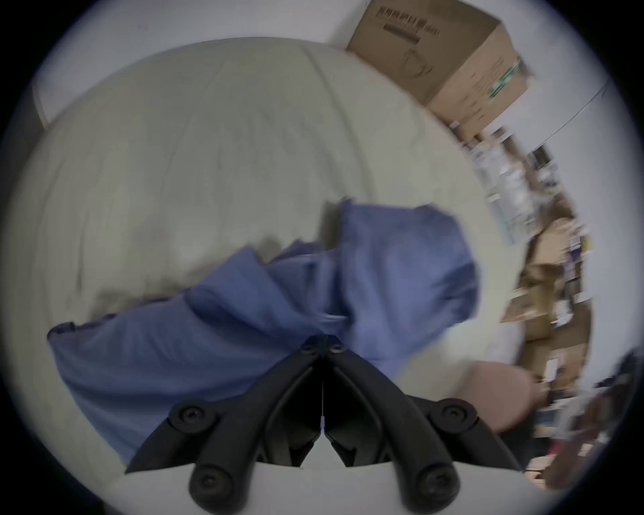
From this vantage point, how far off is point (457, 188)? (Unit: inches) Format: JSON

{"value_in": 12.3}

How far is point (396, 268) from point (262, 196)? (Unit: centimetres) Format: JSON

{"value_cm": 13.2}

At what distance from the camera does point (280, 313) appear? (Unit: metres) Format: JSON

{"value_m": 0.118}

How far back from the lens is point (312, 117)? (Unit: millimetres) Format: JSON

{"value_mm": 222}

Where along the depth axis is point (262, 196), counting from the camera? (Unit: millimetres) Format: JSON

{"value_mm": 162}

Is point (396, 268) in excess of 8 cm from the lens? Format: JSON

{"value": true}

